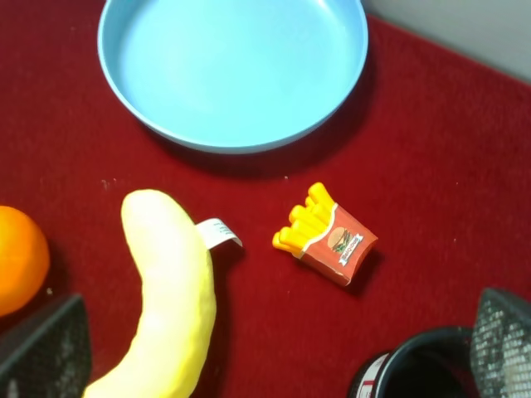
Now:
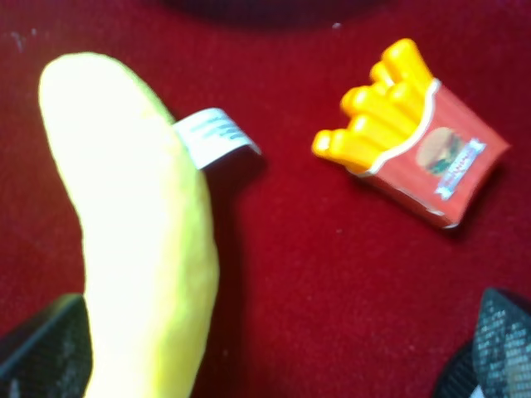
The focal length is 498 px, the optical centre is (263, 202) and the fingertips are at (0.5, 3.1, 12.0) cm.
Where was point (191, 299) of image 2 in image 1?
[202, 317]
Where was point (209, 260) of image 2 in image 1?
[212, 299]
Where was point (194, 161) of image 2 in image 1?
[205, 244]
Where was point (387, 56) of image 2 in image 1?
[310, 191]
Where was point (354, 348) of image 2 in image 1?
[297, 366]
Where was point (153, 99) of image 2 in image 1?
[184, 212]
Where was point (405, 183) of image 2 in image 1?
[322, 257]
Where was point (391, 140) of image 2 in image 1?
[313, 233]
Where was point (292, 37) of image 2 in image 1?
[261, 183]
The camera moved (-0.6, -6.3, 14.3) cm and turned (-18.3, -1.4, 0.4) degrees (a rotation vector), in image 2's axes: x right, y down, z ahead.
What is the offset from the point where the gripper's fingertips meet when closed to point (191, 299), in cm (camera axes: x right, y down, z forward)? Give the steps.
Same point in image 1: (202, 317)
Lens distortion: small
With the camera's turn undone = (202, 317) rotated by (18.3, 1.4, -0.4) degrees = (216, 156)
Disparity in y = 156 - 299 = -143 px
Pixels from centre = 156 - 202 = -46 px
Depth = (focal length * move down - pixels from centre * move ahead) / disparity = (498 * (-6.3) - (-46) * 14.3) / (-143) = (-3137.4 - (-657.8)) / (-143) = -2479.6 / (-143) = 17.3 cm
Right of the camera = (x - centre x) * depth / focal length = (191 - 263) * 17.3 / 498 = -2.5 cm
Down from the camera = (y - centre y) * depth / focal length = (299 - 202) * 17.3 / 498 = 3.4 cm
From the fingertips = (right, down, depth) - fingertips = (-2.5, 3.4, 17.3) - (0.5, 3.1, 12.0) = (-3.0, 0.3, 5.3) cm
Between the fingers? no
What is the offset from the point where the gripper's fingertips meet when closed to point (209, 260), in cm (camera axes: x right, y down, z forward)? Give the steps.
Same point in image 1: (212, 299)
Lens distortion: small
With the camera's turn undone = (212, 299) rotated by (18.3, 1.4, -0.4) degrees = (225, 139)
Disparity in y = 139 - 260 = -121 px
Pixels from centre = 139 - 202 = -63 px
Depth = (focal length * move down - pixels from centre * move ahead) / disparity = (498 * (-6.3) - (-63) * 14.3) / (-121) = (-3137.4 - (-900.9)) / (-121) = -2236.5 / (-121) = 18.5 cm
Right of the camera = (x - centre x) * depth / focal length = (209 - 263) * 18.5 / 498 = -2.0 cm
Down from the camera = (y - centre y) * depth / focal length = (260 - 202) * 18.5 / 498 = 2.2 cm
From the fingertips = (right, down, depth) - fingertips = (-2.0, 2.2, 18.5) - (0.5, 3.1, 12.0) = (-2.5, -0.9, 6.5) cm
Between the fingers? no
